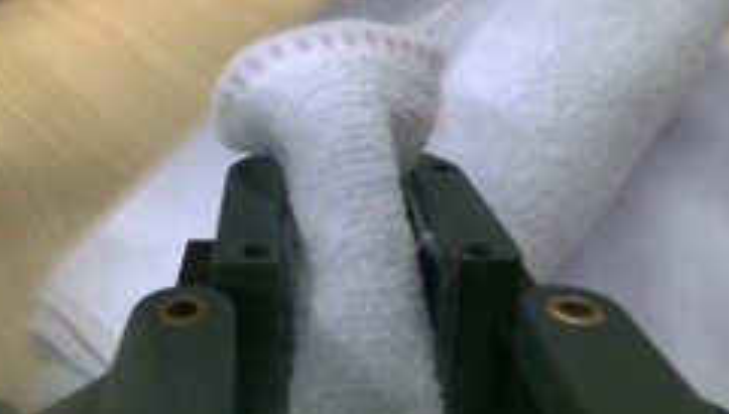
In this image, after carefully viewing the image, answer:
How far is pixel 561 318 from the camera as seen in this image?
0.240 ft

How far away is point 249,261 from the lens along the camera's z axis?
2.95 inches

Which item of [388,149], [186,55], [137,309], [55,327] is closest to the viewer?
[137,309]

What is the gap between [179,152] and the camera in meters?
0.250

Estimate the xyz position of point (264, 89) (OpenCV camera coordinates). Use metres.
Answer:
(-0.015, -0.017, 0.095)

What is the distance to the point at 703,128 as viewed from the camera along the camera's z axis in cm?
20.4

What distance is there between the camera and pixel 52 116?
0.288 metres

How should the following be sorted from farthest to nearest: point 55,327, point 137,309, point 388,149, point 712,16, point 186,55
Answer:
point 186,55, point 55,327, point 712,16, point 388,149, point 137,309

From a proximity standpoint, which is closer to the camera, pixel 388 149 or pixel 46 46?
pixel 388 149

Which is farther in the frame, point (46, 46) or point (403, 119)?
point (46, 46)

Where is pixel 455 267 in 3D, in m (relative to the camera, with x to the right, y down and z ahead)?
(0.010, 0.007, 0.077)

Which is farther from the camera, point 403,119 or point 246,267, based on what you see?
point 403,119

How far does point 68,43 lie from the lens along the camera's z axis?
1.064 feet

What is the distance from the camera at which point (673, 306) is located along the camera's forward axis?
0.174 metres

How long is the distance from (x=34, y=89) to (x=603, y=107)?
268mm

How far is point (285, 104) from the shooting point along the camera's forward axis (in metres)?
0.092

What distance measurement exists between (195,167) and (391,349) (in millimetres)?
177

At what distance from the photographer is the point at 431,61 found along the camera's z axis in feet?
0.343

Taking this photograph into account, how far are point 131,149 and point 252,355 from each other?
203 millimetres

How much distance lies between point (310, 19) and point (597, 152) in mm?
165

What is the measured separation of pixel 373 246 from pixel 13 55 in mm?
325

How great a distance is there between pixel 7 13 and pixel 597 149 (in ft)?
1.171

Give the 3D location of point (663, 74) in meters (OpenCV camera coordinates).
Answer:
(0.067, -0.030, 0.156)
